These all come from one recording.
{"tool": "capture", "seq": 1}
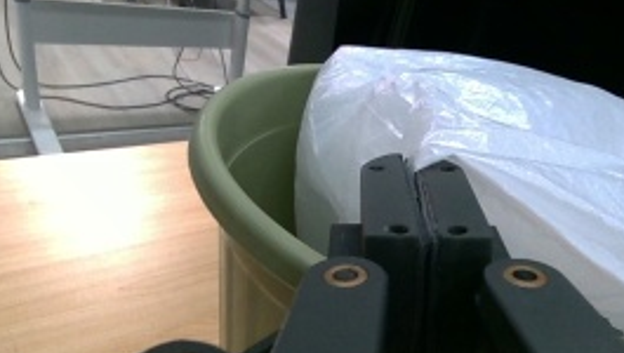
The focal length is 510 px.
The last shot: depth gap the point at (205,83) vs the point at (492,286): 2.37 m.
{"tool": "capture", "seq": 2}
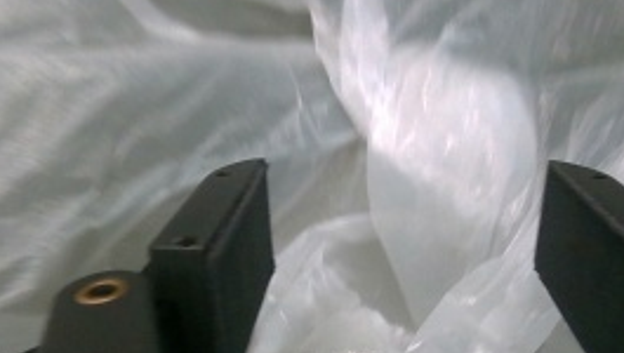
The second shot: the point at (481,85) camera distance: 0.33 m.
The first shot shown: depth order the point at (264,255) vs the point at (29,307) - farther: The point at (29,307).
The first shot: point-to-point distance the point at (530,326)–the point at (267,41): 3.29 m.
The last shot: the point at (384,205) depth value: 0.30 m.
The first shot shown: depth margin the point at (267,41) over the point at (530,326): 3.17 m.
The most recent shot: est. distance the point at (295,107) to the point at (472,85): 0.12 m.
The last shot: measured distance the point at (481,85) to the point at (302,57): 0.12 m.
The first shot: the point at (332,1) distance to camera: 1.91 m.
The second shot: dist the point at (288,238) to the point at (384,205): 0.06 m.
